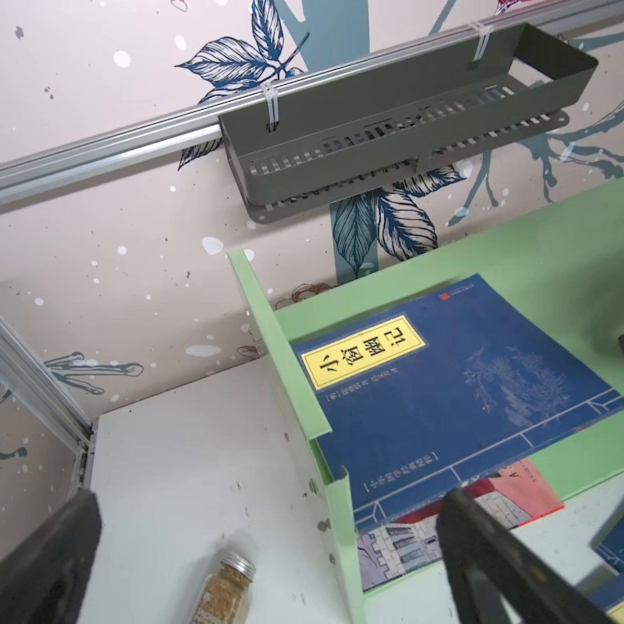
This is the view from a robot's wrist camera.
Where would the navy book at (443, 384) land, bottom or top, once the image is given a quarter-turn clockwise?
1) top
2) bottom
2)
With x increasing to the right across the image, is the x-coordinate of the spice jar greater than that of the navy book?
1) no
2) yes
1)
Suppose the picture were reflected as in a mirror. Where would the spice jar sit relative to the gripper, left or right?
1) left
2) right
2)
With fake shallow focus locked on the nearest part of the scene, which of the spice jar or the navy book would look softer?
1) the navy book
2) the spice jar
2)
